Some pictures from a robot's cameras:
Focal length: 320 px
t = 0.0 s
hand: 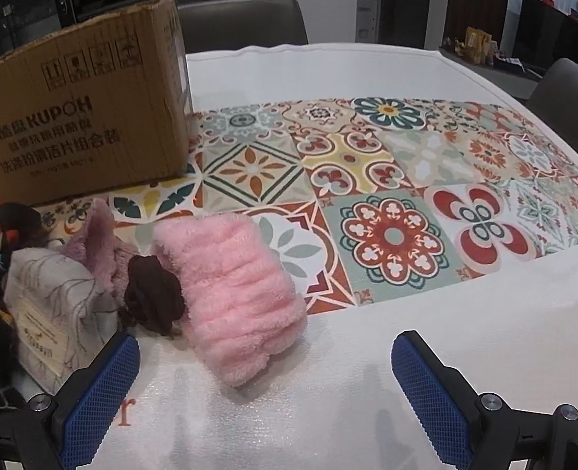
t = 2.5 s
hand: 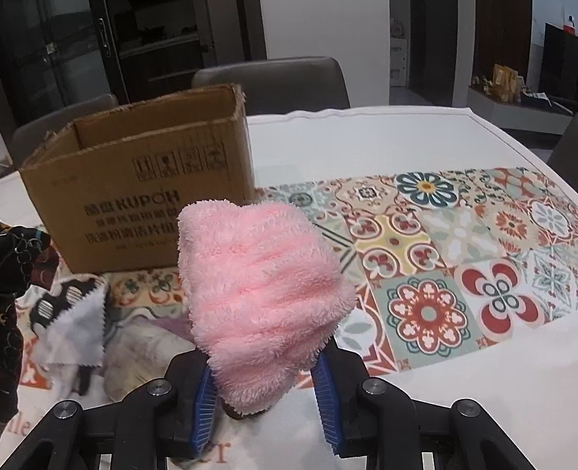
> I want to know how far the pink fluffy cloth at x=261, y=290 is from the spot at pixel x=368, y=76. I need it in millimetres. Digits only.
1572
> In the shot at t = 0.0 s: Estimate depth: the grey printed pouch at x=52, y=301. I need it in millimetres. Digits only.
133
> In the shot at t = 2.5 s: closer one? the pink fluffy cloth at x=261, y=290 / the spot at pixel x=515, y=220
pink fluffy cloth at x=261, y=290
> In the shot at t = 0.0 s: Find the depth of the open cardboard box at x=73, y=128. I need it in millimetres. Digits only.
207
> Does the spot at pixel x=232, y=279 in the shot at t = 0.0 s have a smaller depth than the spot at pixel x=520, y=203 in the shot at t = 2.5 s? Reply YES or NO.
YES
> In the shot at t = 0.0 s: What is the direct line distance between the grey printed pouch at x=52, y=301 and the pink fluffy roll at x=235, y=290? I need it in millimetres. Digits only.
100
